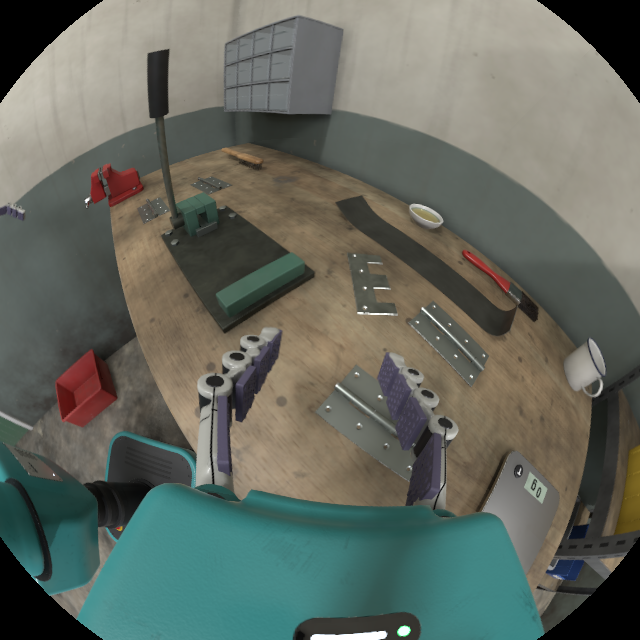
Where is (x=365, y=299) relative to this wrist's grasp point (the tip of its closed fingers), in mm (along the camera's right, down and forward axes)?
(55, -57, 168)

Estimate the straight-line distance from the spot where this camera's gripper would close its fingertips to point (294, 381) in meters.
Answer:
0.106

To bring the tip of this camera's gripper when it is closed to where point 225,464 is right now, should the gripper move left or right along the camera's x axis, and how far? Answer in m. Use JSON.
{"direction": "left", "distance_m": 0.034}

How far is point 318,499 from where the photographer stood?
17.2 centimetres

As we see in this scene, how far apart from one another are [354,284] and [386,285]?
0.165 feet

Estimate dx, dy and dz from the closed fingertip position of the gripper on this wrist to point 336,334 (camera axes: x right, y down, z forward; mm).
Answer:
(13, -12, 133)

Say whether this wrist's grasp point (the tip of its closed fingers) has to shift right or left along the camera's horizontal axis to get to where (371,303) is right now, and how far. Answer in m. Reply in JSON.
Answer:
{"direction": "right", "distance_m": 0.063}

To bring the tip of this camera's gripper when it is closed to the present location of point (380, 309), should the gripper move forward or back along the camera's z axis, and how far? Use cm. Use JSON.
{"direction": "forward", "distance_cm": 16.1}

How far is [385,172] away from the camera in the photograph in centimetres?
52.2

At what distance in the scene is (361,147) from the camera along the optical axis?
0.518 meters

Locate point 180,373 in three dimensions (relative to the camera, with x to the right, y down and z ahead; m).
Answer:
(-0.158, 0.061, 0.227)

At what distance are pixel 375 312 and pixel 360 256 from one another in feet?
0.377

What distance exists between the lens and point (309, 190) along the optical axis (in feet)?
1.670

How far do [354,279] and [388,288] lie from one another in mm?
53

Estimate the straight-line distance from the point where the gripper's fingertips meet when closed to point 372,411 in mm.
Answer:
107

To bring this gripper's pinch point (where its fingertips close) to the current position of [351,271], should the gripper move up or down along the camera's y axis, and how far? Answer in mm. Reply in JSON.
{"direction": "up", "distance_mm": 103}

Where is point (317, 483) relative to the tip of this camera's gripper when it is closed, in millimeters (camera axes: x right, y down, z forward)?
(-10, 124, 35)

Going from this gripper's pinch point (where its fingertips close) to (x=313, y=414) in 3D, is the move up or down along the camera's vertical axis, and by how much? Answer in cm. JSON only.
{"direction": "down", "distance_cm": 6.6}

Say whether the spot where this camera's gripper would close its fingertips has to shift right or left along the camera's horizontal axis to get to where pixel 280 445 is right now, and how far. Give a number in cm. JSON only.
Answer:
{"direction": "left", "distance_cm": 4.5}

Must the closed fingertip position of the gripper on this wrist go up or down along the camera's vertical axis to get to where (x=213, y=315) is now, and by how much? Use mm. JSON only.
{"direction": "up", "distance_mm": 35}
